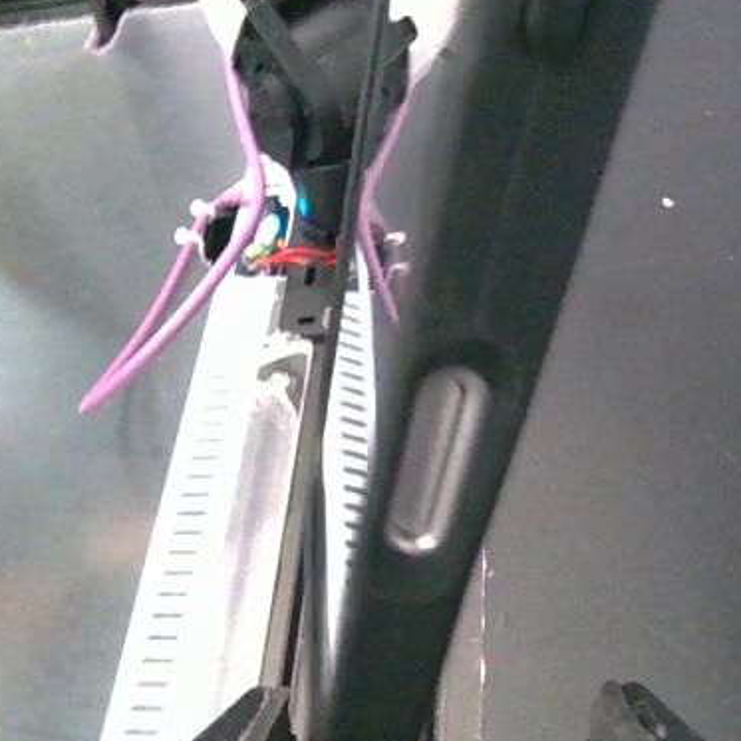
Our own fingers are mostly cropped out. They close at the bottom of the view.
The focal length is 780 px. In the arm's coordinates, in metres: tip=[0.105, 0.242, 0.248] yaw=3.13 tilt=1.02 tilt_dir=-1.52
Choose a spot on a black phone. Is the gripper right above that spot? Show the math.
Black phone: pixel (477, 183)
Spot straight below the gripper: (445, 726)
Offset right in the picture ≈ 0.009 m
Offset up in the picture ≈ 0.020 m
Picture right, in the arm's axes = (cos(yaw), sin(yaw)) = (cos(3.13), sin(3.13)) = (-1.000, 0.012)
Picture up, in the arm's axes = (-sin(yaw), cos(yaw)) = (-0.012, -1.000)
Move = offset right * picture right + offset up * picture up = 0.009 * (-1.000, 0.012) + 0.020 * (-0.012, -1.000) = (-0.009, -0.020) m
Target = tip + move = (0.105, 0.242) + (-0.009, -0.020) = (0.096, 0.222) m
Length of the move = sqrt((-0.009)^2 + (-0.020)^2) = 0.022 m
Lined up (within 0.02 m)? 0.022 >= 0.02, so no
